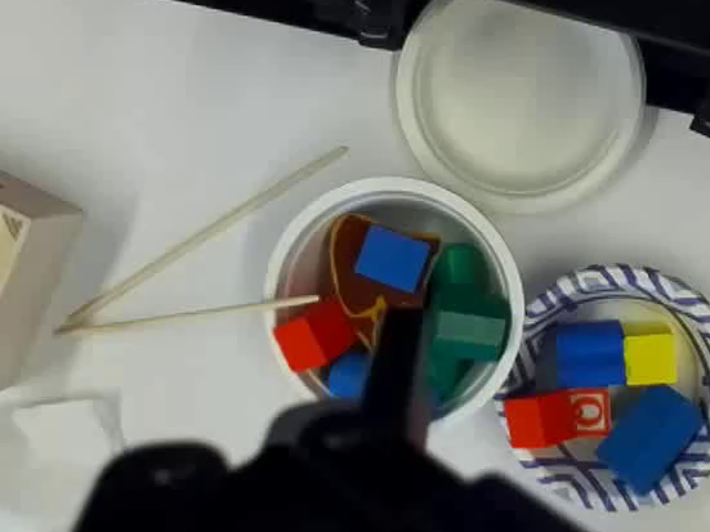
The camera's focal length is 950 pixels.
> Of the spot at pixel (44, 71) and the spot at pixel (94, 499), which is a longer way from the camera?
spot at pixel (44, 71)
> Could you work out the distance between the spot at pixel (526, 58) and the spot at pixel (44, 71) (centimeters)? A rough figure will do. Number only.
32
> Compute the depth of the spot at pixel (110, 9) in camera coordinates. Give it in centimeters. A rough figure will do. Number only.
65
> distance camera the spot at pixel (546, 143)
Give it in centimeters. A rough figure will do. Number only.
58
> Need depth of the spot at pixel (526, 58) from the camera. Give it in centimeters. A rough figure will do. Number only.
58
> In this picture, how far from the camera is the spot at pixel (501, 47) (centimeters)? A rough figure will do. Number only.
58
